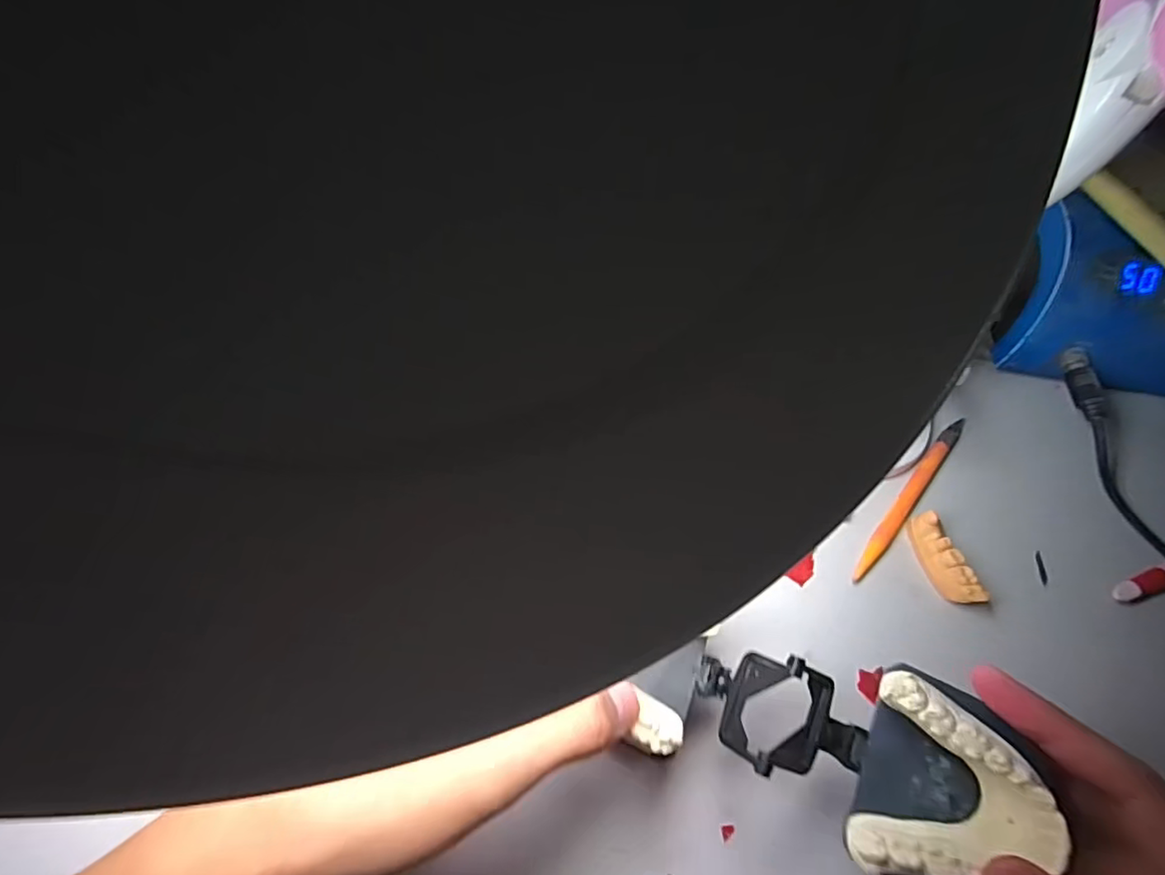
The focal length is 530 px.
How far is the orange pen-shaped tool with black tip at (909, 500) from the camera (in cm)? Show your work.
Edges: (960, 419), (853, 582)
True size ≈ 11.5 cm
Size in the image = √((960 - 853)² + (582 - 419)²) = 195 px
Distance from the camera = focal length · true size / size in the image = 530 · 11.5 / 195 = 31.3 cm
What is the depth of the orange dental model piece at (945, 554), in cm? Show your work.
Edges: (913, 516), (972, 605)
True size ≈ 5.8 cm
Size in the image = √((972 - 913)² + (605 - 516)²) = 107 px
Distance from the camera = focal length · true size / size in the image = 530 · 5.8 / 107 = 28.7 cm
